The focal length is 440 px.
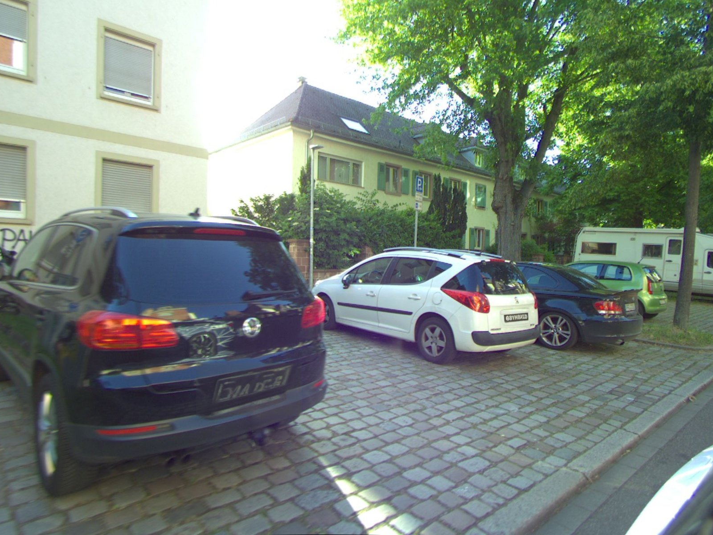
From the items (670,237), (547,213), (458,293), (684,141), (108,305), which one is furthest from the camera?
(547,213)

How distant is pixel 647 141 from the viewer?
10318mm

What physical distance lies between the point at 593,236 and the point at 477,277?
59.7ft

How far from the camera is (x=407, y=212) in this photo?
19.3 meters

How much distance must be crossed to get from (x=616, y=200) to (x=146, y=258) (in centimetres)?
2862

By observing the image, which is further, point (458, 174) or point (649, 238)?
point (458, 174)

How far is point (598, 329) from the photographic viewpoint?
715 cm

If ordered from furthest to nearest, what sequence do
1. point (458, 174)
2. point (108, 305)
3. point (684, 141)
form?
point (458, 174), point (684, 141), point (108, 305)

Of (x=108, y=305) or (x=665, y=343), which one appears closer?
(x=108, y=305)

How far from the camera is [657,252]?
21039mm

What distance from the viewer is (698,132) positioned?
8233 millimetres

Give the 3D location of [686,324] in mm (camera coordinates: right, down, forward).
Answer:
(7836, 1295, 11125)

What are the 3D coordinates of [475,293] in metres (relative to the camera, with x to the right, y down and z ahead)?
(1.50, 0.31, 5.71)

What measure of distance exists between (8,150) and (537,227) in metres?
33.7

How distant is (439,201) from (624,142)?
11246 millimetres

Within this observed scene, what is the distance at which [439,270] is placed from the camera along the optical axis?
6.31 m

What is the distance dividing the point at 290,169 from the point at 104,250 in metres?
17.2

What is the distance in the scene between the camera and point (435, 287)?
6167mm

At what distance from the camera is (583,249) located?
852 inches

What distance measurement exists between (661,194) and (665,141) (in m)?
22.2

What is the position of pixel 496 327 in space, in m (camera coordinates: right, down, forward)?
(1.77, 0.73, 5.77)

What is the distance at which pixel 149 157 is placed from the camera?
1098cm

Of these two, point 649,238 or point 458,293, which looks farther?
point 649,238
